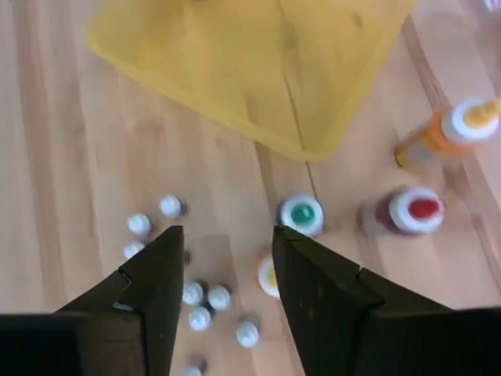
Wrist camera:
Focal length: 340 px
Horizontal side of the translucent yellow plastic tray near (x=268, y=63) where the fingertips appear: left
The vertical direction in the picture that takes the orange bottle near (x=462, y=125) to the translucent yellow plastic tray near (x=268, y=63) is up.
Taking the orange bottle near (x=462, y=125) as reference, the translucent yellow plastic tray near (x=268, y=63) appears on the left side in the photo.
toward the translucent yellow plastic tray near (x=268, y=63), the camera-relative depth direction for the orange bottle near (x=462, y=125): farther
